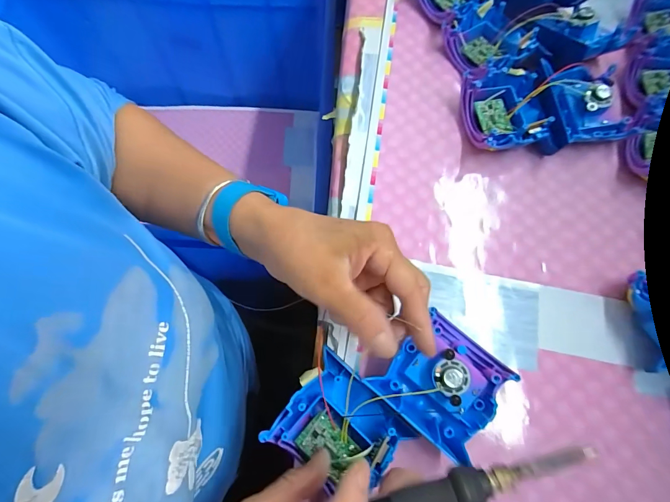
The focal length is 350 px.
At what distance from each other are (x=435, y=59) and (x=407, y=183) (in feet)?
0.536

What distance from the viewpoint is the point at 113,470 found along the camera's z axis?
19.3cm

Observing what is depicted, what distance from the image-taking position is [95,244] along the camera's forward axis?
0.197m

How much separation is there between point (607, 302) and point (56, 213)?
0.412 m

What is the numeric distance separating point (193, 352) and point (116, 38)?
75.9 centimetres

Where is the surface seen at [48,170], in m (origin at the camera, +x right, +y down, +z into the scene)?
(-0.150, -0.042, 0.181)

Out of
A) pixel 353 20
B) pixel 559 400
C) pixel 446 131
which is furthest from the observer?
pixel 353 20

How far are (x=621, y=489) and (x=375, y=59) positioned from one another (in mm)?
456

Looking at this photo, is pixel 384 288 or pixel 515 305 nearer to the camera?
pixel 384 288

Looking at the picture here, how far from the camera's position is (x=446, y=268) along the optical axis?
319 mm

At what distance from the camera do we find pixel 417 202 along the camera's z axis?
1.111 feet

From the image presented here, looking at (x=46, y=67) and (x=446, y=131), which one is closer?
(x=46, y=67)

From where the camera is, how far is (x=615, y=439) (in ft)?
0.915

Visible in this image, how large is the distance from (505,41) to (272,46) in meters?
0.495

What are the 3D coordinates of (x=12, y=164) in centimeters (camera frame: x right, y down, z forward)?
(-15.3, -4.1, 16.4)

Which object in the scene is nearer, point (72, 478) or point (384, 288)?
point (72, 478)

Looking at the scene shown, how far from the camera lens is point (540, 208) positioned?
34.0 cm

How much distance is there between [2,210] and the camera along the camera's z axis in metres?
0.156

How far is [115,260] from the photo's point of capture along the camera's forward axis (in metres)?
0.204

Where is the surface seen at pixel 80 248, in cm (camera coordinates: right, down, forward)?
(-13.7, -0.1, 18.6)

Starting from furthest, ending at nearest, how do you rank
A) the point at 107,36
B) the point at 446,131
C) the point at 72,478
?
the point at 107,36 → the point at 446,131 → the point at 72,478

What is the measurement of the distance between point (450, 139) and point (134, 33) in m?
0.687

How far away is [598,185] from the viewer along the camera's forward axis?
0.348 meters
